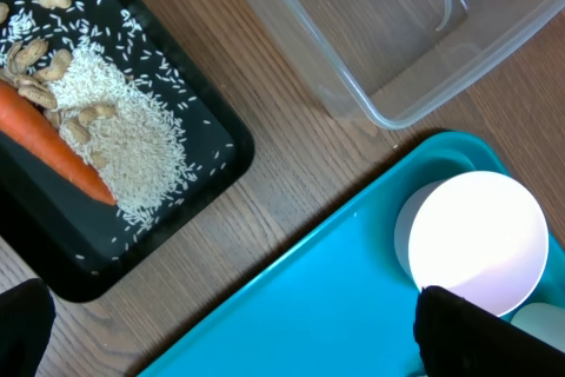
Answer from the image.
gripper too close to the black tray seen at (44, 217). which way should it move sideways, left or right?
Right
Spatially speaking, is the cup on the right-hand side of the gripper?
Yes
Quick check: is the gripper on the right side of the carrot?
Yes
